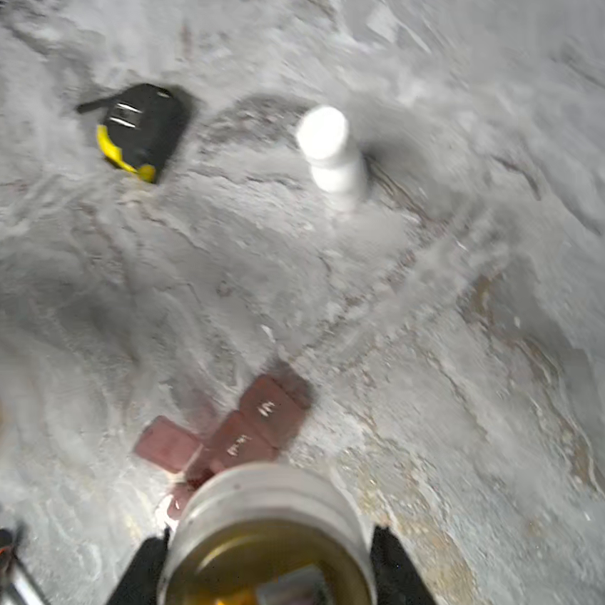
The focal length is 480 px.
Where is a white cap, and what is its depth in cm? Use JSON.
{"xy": [320, 135], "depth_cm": 28.6}
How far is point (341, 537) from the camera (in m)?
0.080
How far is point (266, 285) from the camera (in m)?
0.355
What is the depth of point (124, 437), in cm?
36.2
